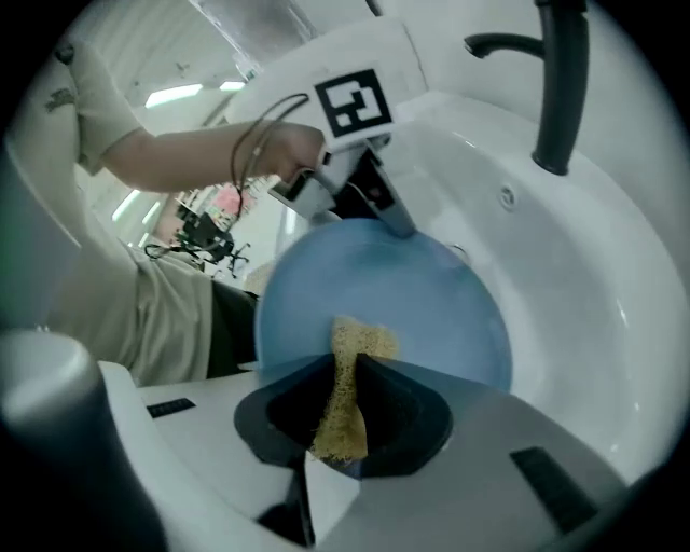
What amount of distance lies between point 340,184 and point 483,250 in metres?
0.218

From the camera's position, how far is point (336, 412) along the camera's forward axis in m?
0.095

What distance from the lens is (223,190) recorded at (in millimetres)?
3117

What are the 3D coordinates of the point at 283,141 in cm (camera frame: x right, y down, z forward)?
(-6.9, -14.7, 14.1)

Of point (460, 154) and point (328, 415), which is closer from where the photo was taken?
point (328, 415)

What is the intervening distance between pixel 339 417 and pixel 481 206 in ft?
0.950

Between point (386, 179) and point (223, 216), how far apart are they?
4.323 m

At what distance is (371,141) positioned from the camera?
0.121m

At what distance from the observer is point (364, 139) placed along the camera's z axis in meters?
0.112

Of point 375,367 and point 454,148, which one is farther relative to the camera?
point 454,148

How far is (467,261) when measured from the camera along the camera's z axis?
208 millimetres

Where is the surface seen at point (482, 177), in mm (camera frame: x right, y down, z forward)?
(179, -130, 157)

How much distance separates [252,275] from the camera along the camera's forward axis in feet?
8.899

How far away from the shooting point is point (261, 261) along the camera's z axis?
267.9 cm

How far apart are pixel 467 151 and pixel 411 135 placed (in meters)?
0.152

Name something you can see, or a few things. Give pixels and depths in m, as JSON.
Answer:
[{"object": "yellow sponge", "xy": [350, 367], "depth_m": 0.103}]

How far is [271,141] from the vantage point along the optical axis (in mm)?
141

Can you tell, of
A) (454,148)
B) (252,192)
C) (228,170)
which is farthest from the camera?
(252,192)
